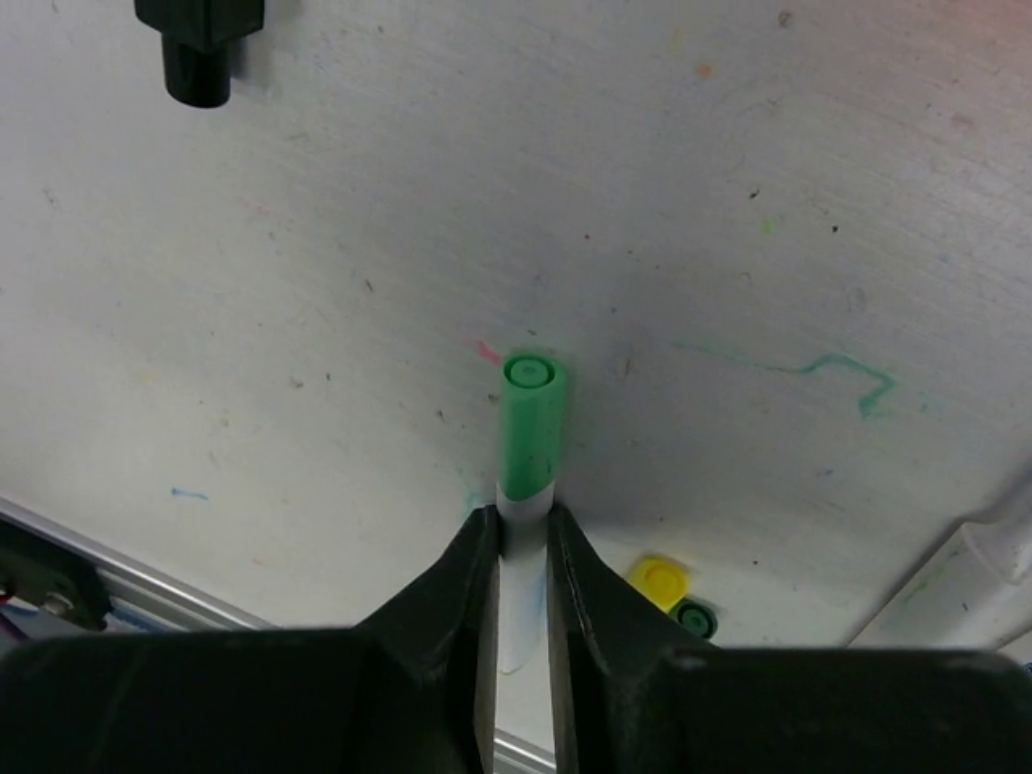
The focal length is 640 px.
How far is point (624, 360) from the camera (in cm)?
11.2
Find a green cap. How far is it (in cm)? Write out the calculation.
Position in the image: (532, 378)
Edges: (501, 426), (560, 429)
Span in the image = √((560 − 501)² + (429 − 426)²) = 59 px
Real span ≈ 1.1 cm
Depth = focal length × real span ÷ span in the image = 640 × 1.1 ÷ 59 = 11.9 cm
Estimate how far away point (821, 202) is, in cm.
8.4
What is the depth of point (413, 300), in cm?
11.9
